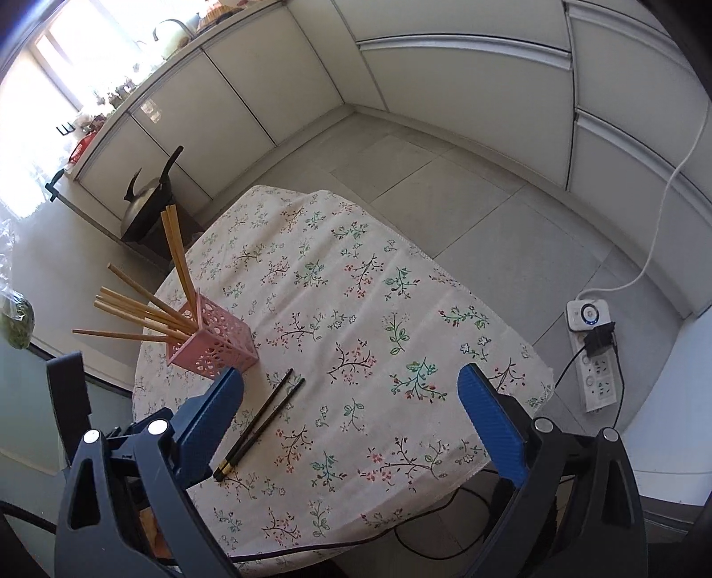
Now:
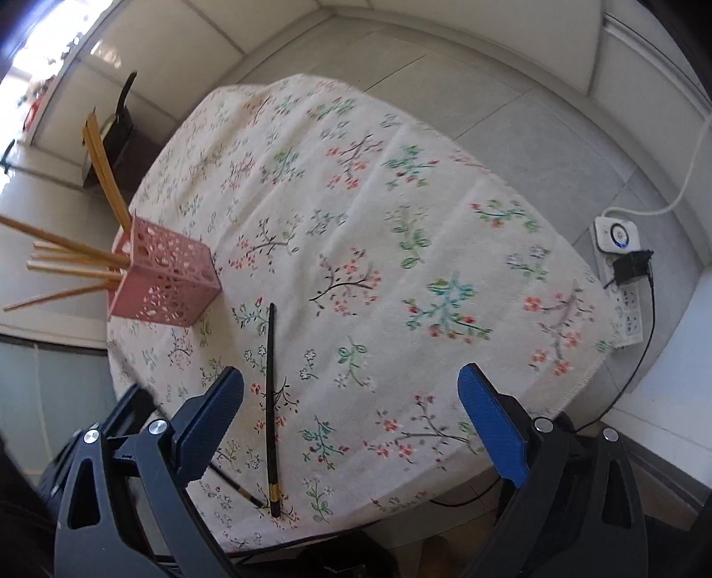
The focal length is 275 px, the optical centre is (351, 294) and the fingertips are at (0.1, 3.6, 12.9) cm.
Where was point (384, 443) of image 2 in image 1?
[372, 471]
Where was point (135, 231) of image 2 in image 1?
[199, 306]
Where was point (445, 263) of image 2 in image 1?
[418, 351]
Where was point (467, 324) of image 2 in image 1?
[431, 390]
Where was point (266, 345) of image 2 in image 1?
[291, 402]
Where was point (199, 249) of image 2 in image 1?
[243, 327]
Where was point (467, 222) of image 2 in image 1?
[435, 323]
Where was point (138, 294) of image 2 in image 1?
[196, 352]
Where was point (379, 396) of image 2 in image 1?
[370, 437]
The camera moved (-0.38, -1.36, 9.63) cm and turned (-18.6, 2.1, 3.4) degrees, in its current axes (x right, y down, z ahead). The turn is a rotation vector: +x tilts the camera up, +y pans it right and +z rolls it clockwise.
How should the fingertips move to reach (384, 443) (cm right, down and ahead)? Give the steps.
In image 1: (372, 471)
Lens distortion: too large to triangulate
Depth by eye ~ 16.5 cm
Right of the camera ~ 2.2 cm
Down from the camera ~ 10.1 cm
From the fingertips = (right, down, depth) - fingertips = (2.2, 10.1, 16.5) - (0.1, 3.6, 12.9) = (2.1, 6.5, 3.6) cm
Would closing now pinch that exact spot? no
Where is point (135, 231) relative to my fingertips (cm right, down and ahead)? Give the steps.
In image 1: (199, 306)
Lens distortion: too large to triangulate
Depth by eye ~ 17.8 cm
Right of the camera ~ -18.6 cm
Down from the camera ~ -5.4 cm
From the fingertips = (right, down, depth) - fingertips = (-18.6, -5.4, 17.8) - (0.1, 3.6, 12.9) = (-18.7, -9.0, 4.9) cm
Would closing now pinch that exact spot? no
